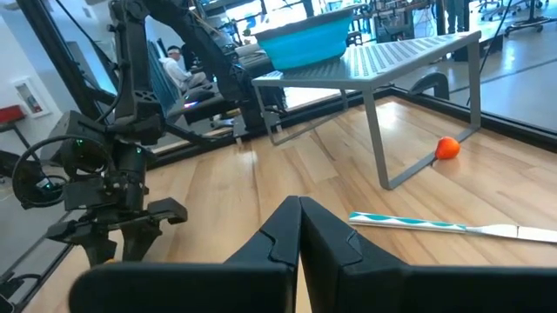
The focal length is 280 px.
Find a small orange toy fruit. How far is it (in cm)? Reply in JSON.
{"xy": [447, 150], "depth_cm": 40.2}
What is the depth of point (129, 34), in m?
0.431
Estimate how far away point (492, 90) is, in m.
2.729
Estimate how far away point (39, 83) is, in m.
4.498
